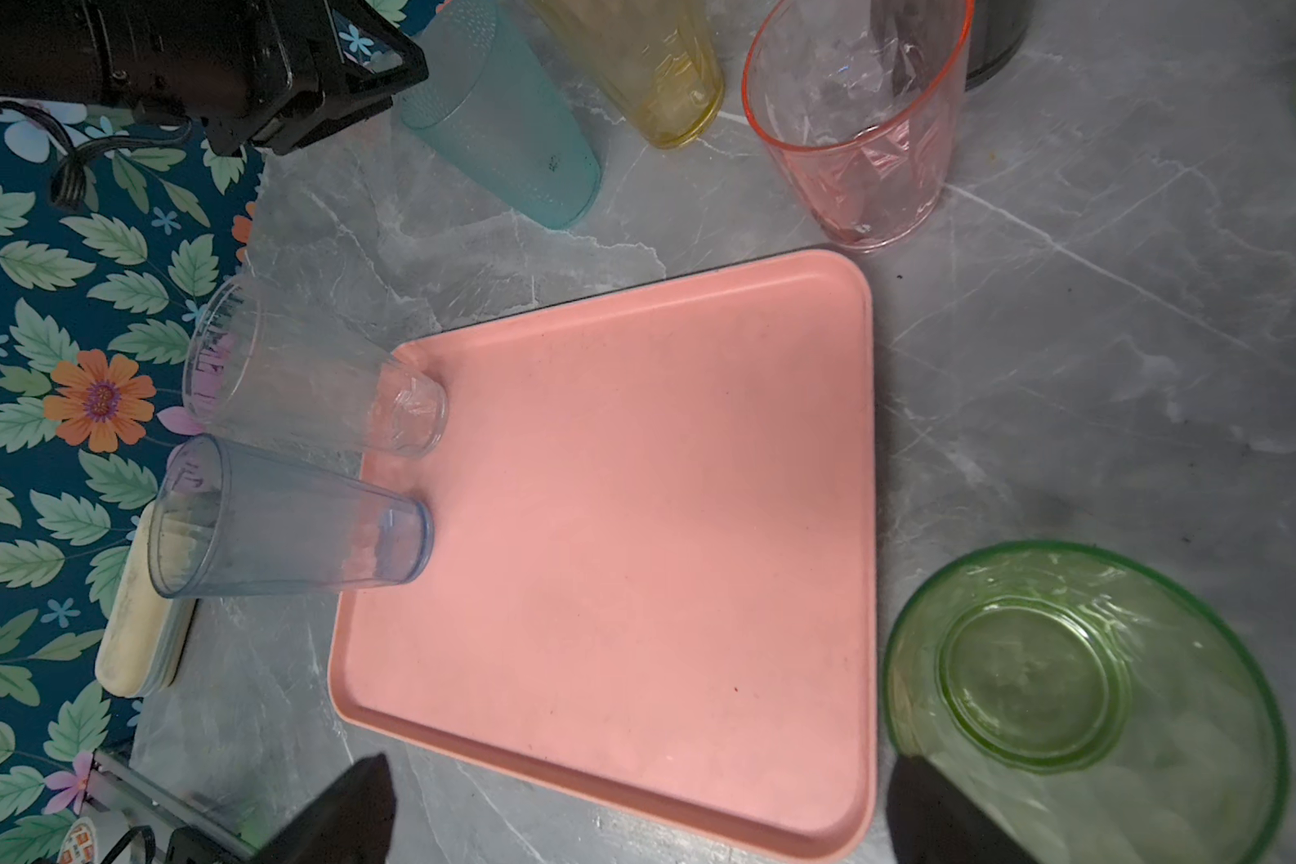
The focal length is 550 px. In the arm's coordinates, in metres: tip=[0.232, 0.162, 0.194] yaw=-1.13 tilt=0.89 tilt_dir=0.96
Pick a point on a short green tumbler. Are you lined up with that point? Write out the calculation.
Short green tumbler: at (1083, 720)
Spot straight below the gripper: (841, 701)
Error right in the image ≈ 0.085 m
Error up in the image ≈ -0.003 m
Image right, in the arm's axes = (cos(yaw), sin(yaw)) = (cos(-1.13), sin(-1.13)) = (0.427, -0.904)
Image up, in the arm's axes = (-sin(yaw), cos(yaw)) = (0.904, 0.427)
Move = error right × image right + error up × image up = 0.085 × (0.427, -0.904) + (-0.003) × (0.904, 0.427) = (0.034, -0.078) m
Goal = tip + move = (0.232, 0.162) + (0.034, -0.078) = (0.266, 0.084) m
Length of the move = √(0.034² + (-0.078)²) = 0.085 m
Lined up (within 0.02 m)? 0.085 ≥ 0.02, so no
